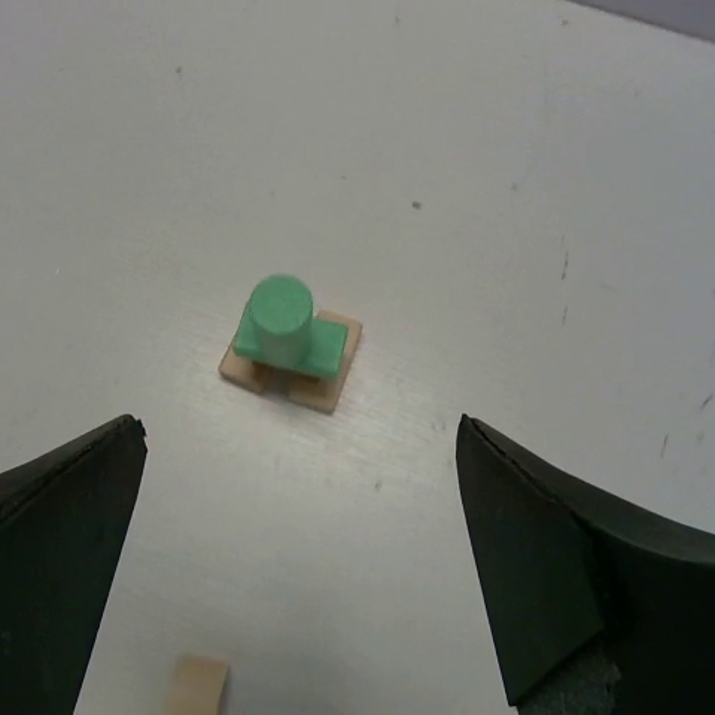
**Question:** Suppose the photo is turned upside down. Does the mint green block at (282, 335) end up nearer the top than the small pale tan block at (195, 688)?
**Answer:** no

**Question:** During a left-to-right gripper sweep in the camera's view, is the small pale tan block at (195, 688) reached after or before the gripper's present spot?
**Answer:** before

